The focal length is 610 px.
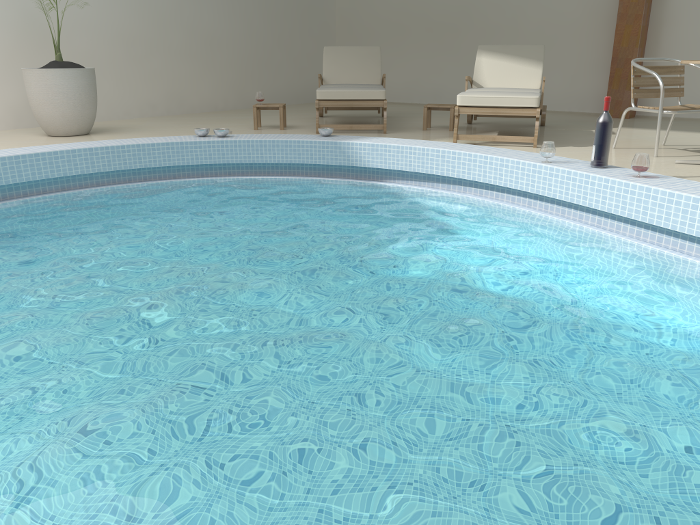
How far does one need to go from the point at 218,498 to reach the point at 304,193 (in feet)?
11.3

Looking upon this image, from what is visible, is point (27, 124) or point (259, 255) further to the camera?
point (27, 124)

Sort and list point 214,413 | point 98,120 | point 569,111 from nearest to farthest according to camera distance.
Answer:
1. point 214,413
2. point 98,120
3. point 569,111

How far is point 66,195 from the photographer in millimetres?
4683

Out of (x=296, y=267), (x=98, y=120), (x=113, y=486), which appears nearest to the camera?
(x=113, y=486)

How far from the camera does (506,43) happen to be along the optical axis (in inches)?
337

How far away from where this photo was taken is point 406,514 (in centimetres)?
142

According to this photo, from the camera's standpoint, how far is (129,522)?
55.1 inches

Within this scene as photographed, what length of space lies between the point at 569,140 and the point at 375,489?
4.93 m

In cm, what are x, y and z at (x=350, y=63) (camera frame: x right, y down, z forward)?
(0, -242, 736)

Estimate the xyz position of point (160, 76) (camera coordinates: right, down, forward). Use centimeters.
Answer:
(-247, -241, 789)

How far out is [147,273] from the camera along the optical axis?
3.01 m

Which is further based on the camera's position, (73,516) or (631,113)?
(631,113)

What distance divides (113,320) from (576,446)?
179cm

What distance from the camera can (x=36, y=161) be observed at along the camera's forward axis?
4541 mm

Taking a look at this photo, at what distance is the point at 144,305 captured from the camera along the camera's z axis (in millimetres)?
2619

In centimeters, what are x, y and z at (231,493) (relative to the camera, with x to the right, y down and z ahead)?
(-29, 57, 149)

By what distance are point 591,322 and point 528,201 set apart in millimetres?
1975

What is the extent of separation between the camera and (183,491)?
150 cm

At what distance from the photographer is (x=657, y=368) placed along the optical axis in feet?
6.82

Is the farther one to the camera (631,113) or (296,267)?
(631,113)

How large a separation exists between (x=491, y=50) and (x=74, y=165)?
14.5 feet

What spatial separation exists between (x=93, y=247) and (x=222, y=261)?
2.68 feet
